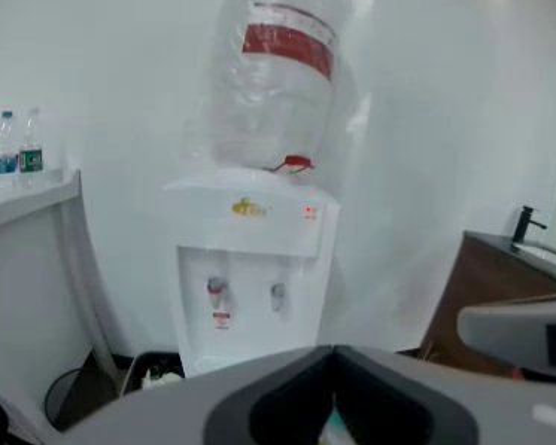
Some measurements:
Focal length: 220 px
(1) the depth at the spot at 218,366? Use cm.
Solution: Its depth is about 44.0 cm.
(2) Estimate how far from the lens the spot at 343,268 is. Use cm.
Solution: Roughly 69.9 cm from the viewpoint.
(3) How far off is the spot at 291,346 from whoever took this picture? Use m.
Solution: Approximately 0.449 m.
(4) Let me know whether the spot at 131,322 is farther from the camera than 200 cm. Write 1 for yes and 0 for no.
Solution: 0
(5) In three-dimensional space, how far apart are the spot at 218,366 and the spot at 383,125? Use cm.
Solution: Looks like 75.1 cm.
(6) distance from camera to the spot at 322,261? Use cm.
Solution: 37.4 cm, roughly.
